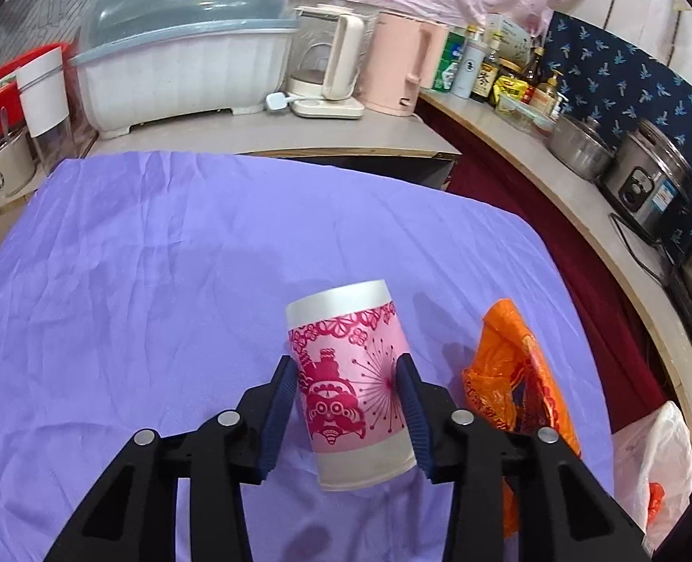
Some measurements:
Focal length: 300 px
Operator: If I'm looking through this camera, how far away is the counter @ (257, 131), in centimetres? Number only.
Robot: 41.5
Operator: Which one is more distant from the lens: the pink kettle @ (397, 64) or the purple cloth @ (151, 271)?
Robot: pink kettle
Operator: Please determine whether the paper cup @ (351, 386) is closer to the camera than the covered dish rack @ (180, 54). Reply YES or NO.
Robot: YES
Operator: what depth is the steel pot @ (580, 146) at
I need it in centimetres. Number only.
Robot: 49.3
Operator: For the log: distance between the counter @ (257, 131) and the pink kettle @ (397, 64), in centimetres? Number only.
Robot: 33.7
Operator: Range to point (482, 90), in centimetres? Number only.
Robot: 68.3
